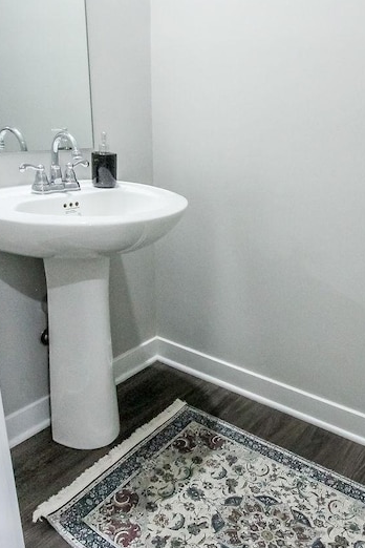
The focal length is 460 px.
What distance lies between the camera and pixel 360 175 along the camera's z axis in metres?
1.37

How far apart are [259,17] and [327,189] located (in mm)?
586

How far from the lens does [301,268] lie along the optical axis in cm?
157

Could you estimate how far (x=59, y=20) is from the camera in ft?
4.85

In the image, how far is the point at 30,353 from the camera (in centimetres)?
164

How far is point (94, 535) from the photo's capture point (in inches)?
50.0

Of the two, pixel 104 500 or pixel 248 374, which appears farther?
pixel 248 374

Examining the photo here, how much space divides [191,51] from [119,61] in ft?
0.84

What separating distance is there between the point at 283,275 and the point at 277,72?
675mm

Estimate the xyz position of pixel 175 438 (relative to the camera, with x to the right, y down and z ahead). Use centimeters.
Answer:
(-2, 57, 163)

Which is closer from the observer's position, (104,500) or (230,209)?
(104,500)

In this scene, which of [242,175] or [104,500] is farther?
[242,175]

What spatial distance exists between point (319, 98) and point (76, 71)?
0.79m

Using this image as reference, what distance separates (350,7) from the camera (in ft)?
4.15

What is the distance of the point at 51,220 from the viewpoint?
3.69ft

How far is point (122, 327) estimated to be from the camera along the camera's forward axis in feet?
6.41

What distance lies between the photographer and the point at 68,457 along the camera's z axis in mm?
1566

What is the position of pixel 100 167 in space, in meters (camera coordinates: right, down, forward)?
(-0.26, -0.34, 1.53)

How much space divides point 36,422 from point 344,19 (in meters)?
1.63

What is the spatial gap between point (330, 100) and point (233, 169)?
419mm

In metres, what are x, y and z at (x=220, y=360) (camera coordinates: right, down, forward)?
(0.16, 0.36, 1.92)
